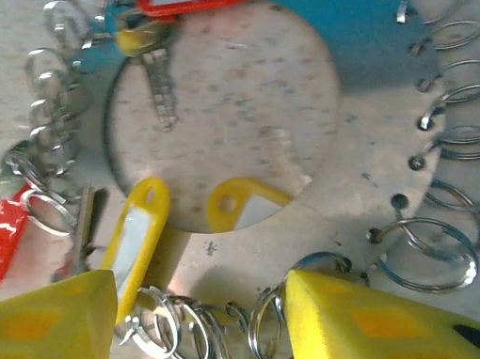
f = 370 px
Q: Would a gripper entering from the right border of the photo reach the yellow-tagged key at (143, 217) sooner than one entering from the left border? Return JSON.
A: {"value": "no"}
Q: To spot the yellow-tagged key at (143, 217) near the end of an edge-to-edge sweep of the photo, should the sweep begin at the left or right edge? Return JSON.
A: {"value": "right"}
